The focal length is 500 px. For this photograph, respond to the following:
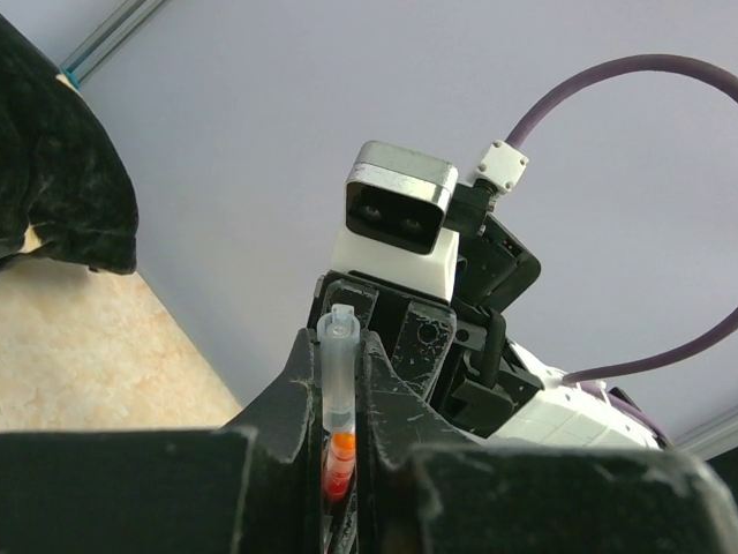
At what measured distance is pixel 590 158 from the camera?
0.709 metres

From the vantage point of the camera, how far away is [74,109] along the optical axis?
0.436 meters

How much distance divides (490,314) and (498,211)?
1.476 ft

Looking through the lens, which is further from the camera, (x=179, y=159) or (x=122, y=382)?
(x=179, y=159)

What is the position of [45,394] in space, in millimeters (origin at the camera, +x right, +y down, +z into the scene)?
(-316, 115, 467)

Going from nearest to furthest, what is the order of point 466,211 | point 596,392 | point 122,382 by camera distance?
1. point 466,211
2. point 596,392
3. point 122,382

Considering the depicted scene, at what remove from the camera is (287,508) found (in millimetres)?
51

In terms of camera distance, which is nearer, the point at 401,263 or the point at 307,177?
the point at 401,263

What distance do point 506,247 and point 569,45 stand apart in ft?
1.748

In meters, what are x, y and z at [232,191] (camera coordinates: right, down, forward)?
(-0.216, -0.135, 0.775)

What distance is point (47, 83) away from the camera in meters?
0.414

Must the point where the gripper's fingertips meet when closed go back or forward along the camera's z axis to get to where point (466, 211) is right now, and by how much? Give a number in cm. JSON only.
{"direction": "forward", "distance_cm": 6.1}

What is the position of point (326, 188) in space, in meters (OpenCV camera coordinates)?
(-0.065, -0.134, 0.758)

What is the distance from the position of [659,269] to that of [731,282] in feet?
0.319

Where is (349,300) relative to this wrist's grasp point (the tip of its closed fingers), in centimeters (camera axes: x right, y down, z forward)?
(0.0, -0.9, 6.2)

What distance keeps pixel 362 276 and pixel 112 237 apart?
0.382 metres

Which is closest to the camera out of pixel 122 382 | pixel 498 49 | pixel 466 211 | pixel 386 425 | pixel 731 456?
pixel 386 425

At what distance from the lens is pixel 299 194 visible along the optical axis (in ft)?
2.508

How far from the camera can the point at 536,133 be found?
711 mm

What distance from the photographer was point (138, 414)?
55.8 centimetres

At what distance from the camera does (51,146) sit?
15.88 inches

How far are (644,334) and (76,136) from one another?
0.764 meters

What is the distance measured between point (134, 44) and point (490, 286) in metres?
0.725

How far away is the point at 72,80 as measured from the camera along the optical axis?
0.757 metres

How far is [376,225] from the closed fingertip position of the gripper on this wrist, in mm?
81

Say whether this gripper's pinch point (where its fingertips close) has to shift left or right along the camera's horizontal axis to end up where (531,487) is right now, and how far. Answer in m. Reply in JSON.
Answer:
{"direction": "right", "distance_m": 0.019}

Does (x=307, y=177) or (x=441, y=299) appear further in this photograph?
(x=307, y=177)
